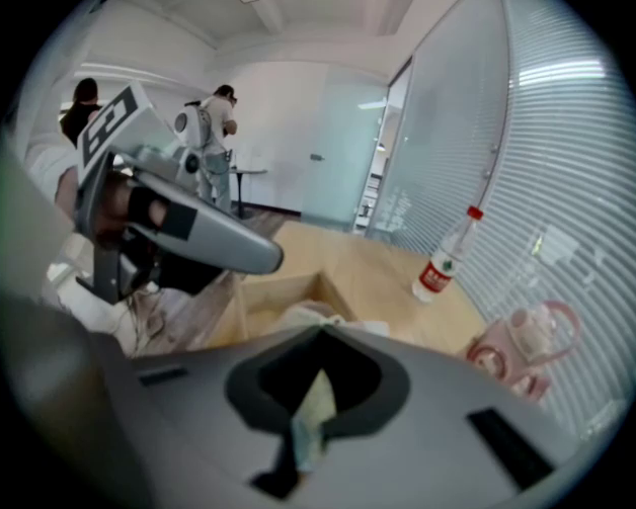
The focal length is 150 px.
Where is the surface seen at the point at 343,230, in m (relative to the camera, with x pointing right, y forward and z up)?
(0.420, 2.428, 0.396)

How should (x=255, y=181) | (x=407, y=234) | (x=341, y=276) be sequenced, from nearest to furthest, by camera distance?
1. (x=341, y=276)
2. (x=407, y=234)
3. (x=255, y=181)

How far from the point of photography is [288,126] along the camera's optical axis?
67.57 inches

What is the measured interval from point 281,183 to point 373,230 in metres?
1.570

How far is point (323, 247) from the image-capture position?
41.0 cm

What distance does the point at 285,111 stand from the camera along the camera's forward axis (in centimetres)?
160.8

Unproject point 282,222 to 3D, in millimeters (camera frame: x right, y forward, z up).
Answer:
(-543, 2230, 488)

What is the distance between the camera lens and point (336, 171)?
1.974 m

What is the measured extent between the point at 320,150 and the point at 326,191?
1.947 ft

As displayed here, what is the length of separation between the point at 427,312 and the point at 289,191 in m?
2.326

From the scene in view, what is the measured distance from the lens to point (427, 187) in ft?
2.189

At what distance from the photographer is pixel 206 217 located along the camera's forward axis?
2.75 inches

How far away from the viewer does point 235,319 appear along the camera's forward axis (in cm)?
19.7

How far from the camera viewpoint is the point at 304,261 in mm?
341

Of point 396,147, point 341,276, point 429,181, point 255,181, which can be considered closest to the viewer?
point 341,276

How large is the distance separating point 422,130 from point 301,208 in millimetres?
1931

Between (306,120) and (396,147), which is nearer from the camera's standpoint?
(396,147)

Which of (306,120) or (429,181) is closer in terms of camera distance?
(429,181)

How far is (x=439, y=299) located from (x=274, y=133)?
8.253ft

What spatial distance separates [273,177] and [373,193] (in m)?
1.744

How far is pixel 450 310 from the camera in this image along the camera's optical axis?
0.298 metres

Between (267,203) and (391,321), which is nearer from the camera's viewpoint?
(391,321)

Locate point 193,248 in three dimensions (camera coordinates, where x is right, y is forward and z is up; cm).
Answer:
(-6.8, 7.1, 0.3)
